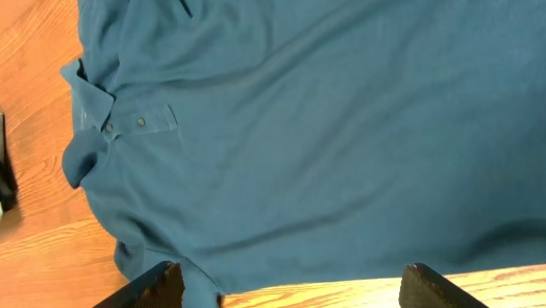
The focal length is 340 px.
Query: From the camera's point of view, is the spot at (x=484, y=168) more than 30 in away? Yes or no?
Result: No.
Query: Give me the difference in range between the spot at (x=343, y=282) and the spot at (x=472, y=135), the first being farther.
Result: 3.0 in.
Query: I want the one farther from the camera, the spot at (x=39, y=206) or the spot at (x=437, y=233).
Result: The spot at (x=39, y=206).
